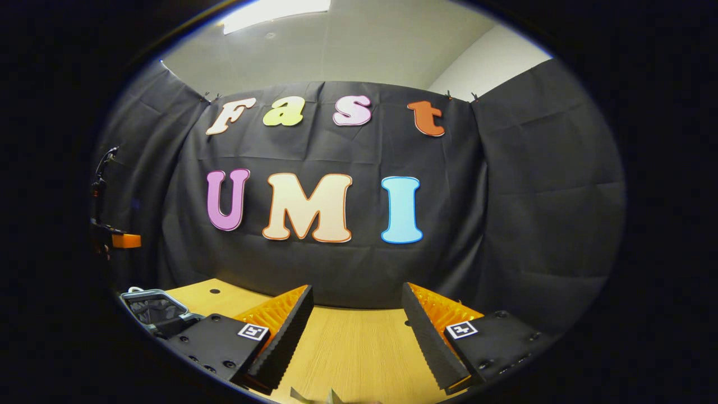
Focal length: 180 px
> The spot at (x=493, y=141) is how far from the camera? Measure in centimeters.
That's 68.9 centimeters.
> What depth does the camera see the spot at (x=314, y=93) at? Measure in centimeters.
Estimated at 77.8 centimeters.
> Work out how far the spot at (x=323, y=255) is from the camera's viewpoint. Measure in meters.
Looks like 0.650 meters.
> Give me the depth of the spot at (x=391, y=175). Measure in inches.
Somewhere near 28.2 inches.
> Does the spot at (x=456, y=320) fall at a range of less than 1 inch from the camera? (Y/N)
N
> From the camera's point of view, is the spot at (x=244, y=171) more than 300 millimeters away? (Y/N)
Y
